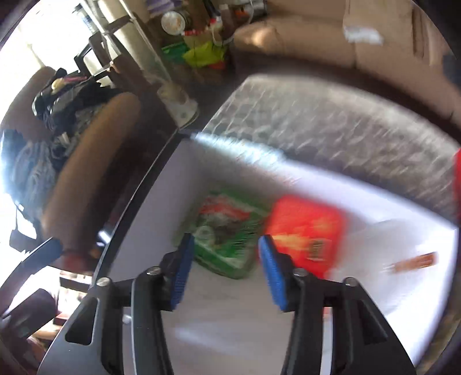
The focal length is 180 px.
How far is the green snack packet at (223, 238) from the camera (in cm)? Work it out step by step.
Physical span ≈ 9.5 cm
Edge pixels: (211, 271), (240, 198)
Apparent span = √((240 - 211)² + (271 - 198)²) = 79 px
Depth = focal length · physical span / apparent span = 180 · 9.5 / 79 = 21.6 cm
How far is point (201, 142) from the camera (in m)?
0.168
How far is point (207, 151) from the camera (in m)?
0.179
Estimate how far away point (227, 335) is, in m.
0.170
